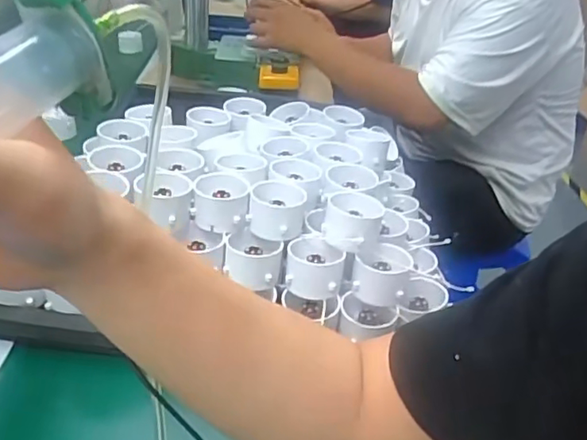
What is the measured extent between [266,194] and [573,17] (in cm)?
72.1

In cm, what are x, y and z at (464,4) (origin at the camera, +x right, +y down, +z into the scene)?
(28.3, -35.8, 96.9)

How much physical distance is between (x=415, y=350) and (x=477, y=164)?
0.842 m

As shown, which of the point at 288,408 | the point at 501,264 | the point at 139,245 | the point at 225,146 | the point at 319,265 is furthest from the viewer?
the point at 501,264

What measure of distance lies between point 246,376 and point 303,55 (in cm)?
88.6

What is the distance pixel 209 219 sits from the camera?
1.674ft

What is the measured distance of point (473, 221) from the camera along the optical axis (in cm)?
112.9

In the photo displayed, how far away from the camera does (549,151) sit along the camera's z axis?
1.132 m

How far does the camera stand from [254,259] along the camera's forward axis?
0.490 m

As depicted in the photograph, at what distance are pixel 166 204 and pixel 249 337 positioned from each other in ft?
0.728

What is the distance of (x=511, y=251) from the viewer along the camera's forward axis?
1.244 m

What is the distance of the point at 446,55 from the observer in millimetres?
953

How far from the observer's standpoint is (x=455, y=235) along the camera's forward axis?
1.081 m

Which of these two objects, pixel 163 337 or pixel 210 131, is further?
pixel 210 131

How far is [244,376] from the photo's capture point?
0.307 meters

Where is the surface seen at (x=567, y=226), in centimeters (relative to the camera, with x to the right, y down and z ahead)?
(104.7, 2.5, 225.9)

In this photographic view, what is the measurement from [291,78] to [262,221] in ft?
1.845

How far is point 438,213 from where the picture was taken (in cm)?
108.1

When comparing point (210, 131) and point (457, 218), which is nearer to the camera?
point (210, 131)

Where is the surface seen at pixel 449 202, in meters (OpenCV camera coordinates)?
(0.284, -0.033, 1.072)

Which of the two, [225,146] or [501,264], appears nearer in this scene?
[225,146]

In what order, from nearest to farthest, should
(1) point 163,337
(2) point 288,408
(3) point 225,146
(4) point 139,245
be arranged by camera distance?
(4) point 139,245
(1) point 163,337
(2) point 288,408
(3) point 225,146
